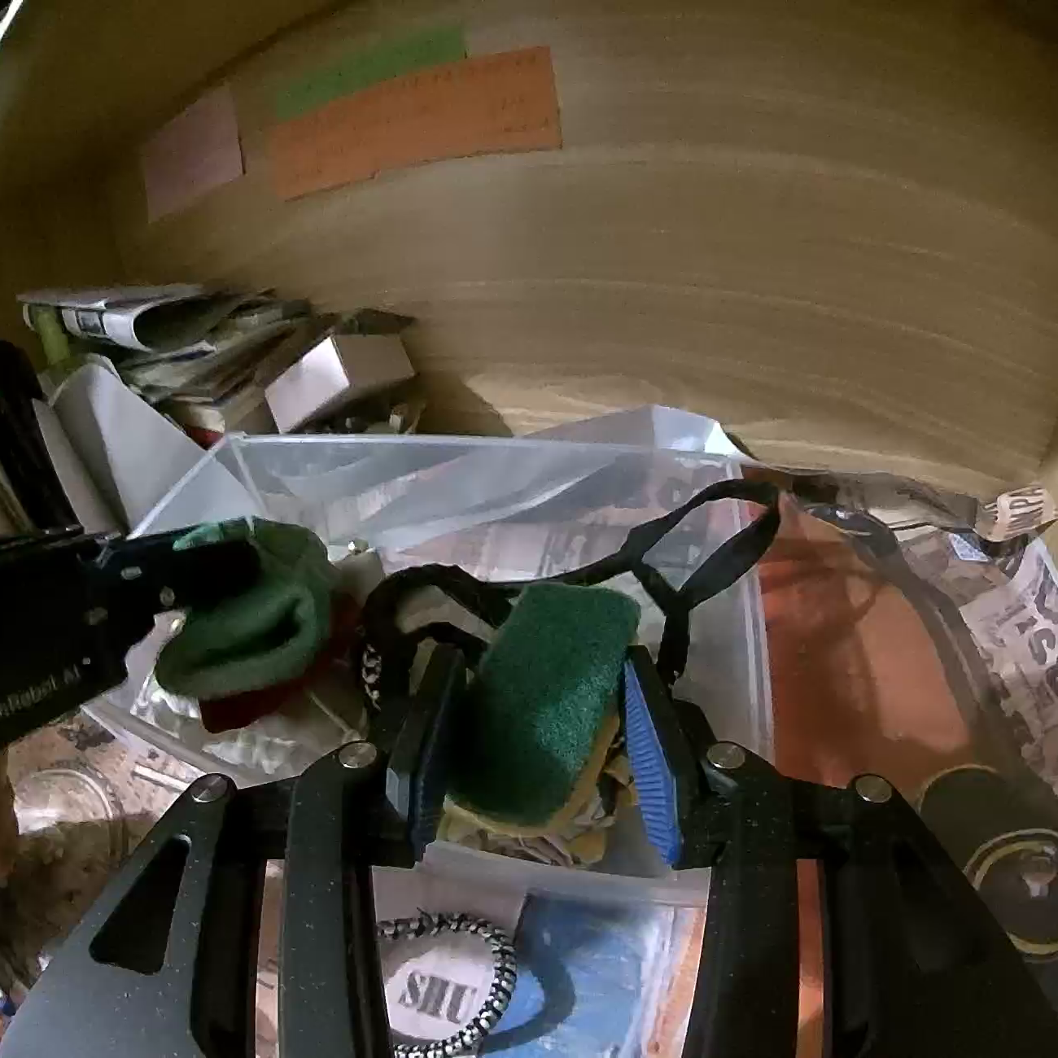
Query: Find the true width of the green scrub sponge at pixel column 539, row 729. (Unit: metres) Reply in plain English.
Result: The width across the green scrub sponge at pixel column 539, row 729 works out to 0.034 metres.
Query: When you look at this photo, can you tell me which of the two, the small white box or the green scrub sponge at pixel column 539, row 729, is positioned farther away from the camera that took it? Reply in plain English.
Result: For the small white box versus the green scrub sponge at pixel column 539, row 729, the deeper object is the small white box.
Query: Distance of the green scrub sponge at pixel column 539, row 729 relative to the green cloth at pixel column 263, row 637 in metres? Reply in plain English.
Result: Measured in 3D, the distance from the green cloth at pixel column 263, row 637 to the green scrub sponge at pixel column 539, row 729 is 0.088 metres.
